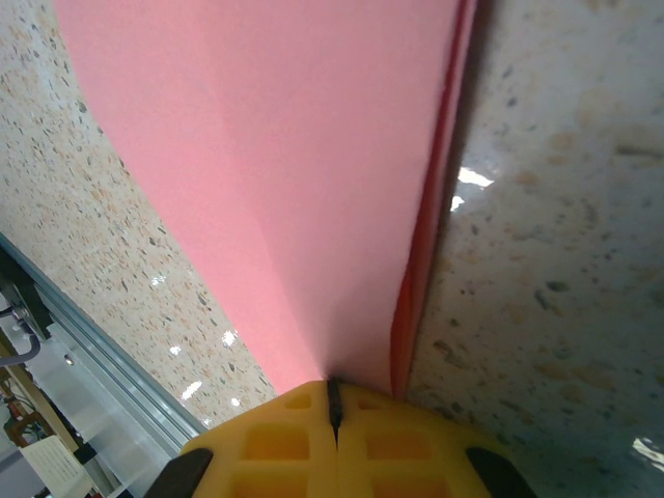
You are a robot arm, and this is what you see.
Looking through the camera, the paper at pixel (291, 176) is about 6.8 cm away.
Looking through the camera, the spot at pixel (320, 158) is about 6.2 cm away.
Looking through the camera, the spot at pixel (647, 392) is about 4.8 cm away.
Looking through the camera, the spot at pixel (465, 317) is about 6.0 cm away.
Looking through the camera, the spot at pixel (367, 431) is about 6.8 cm away.
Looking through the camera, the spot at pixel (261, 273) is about 8.8 cm away.
